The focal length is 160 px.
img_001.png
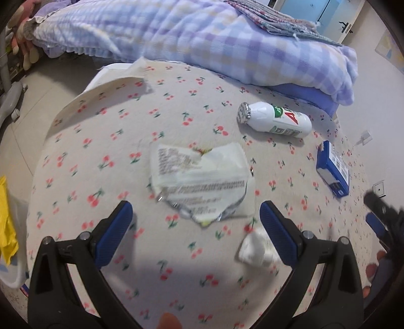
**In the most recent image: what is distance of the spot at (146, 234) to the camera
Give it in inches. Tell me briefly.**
It's about 4.6 inches away.

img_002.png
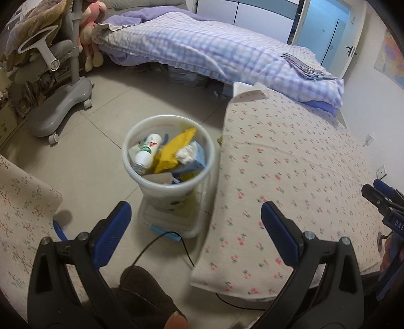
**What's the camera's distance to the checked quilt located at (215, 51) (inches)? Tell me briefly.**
The checked quilt located at (215, 51) sits about 22.4 inches away.

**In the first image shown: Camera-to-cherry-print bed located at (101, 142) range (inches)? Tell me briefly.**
Around 5.7 inches.

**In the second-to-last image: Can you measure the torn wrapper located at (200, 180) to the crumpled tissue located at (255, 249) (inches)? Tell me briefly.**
Approximately 3.3 inches.

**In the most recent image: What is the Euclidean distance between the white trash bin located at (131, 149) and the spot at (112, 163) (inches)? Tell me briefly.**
14.9 inches or so.

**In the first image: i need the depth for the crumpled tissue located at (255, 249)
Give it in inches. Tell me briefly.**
That's 4.6 inches.

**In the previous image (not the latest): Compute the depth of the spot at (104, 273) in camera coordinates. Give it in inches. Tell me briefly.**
About 3.6 inches.

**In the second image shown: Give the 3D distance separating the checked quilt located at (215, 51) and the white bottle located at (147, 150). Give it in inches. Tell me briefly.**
They're about 22.2 inches apart.

